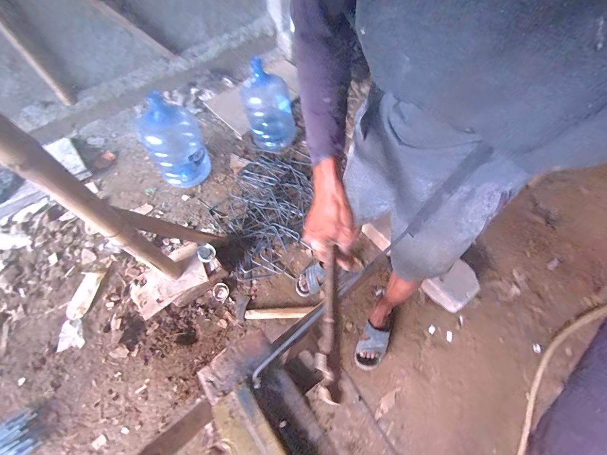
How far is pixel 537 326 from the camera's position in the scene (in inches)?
51.95

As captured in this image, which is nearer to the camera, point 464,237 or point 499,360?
point 464,237

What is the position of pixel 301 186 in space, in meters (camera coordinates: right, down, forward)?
(-0.010, -0.237, 1.572)

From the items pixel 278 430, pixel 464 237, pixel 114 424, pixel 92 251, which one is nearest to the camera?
pixel 278 430

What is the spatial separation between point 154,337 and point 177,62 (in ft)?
6.33

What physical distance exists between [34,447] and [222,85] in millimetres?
2211

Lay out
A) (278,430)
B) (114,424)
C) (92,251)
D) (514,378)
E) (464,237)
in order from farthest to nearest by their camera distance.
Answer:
(92,251) → (514,378) → (114,424) → (464,237) → (278,430)

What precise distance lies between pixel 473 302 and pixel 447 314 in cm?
15.2

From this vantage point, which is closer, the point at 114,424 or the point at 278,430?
the point at 278,430

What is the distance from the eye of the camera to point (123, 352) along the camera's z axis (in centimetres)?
113.4

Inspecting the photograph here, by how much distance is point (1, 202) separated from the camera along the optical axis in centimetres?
152.8

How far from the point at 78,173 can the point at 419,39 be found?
199.0 centimetres

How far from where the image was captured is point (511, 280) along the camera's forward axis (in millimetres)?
1427

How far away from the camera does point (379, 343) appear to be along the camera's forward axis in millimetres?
1158

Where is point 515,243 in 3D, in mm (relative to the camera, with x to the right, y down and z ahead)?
(1171, 90, 1502)

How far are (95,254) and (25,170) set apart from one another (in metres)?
1.06

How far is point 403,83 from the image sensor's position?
312 millimetres

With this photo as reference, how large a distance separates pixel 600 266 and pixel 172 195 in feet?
7.55

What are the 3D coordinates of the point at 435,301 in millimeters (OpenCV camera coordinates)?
(608, 342, 1257)

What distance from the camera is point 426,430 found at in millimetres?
1067

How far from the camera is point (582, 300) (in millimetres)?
1339

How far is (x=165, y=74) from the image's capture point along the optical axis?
6.559 feet

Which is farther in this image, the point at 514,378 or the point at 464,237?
the point at 514,378
